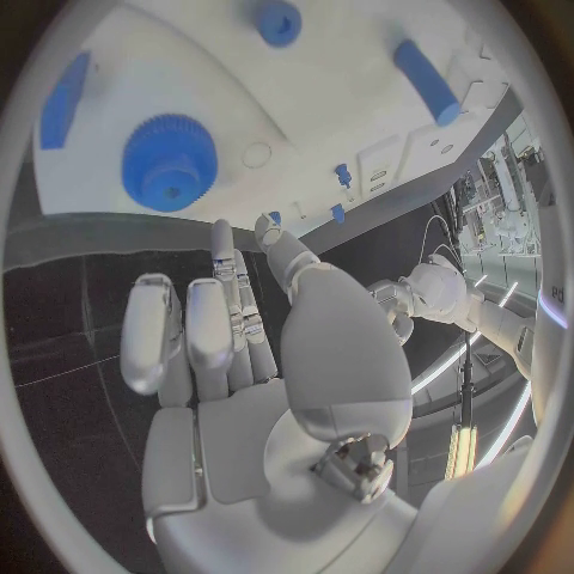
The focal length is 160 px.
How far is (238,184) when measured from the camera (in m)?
0.13

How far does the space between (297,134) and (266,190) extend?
0.240 ft

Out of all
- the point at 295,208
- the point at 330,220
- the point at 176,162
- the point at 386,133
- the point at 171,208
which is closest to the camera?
the point at 176,162

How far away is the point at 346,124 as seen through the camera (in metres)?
0.09

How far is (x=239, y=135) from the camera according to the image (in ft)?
0.28

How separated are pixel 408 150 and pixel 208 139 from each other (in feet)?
0.69

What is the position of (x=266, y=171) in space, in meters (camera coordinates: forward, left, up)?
(0.128, 0.014, 0.081)

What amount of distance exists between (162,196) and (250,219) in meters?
0.14

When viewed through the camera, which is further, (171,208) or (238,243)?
(238,243)

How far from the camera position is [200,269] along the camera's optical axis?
64.9cm

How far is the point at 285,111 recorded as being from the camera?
0.229 ft

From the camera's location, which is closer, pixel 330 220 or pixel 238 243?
pixel 238 243

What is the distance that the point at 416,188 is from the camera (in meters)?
0.28

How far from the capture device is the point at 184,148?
0.06m

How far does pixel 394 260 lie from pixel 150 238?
0.86 m

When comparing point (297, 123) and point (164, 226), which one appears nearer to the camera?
point (297, 123)

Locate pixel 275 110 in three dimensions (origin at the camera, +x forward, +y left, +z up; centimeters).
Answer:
(6.8, 0.3, 7.6)

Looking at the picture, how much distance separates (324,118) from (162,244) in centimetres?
20.1

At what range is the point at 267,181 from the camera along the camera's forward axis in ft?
0.47

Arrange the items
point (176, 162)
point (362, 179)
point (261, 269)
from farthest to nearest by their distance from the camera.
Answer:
1. point (261, 269)
2. point (362, 179)
3. point (176, 162)

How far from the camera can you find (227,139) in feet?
0.27

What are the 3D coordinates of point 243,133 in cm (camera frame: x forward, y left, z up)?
(8.4, 2.4, 7.9)

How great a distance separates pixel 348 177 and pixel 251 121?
119mm
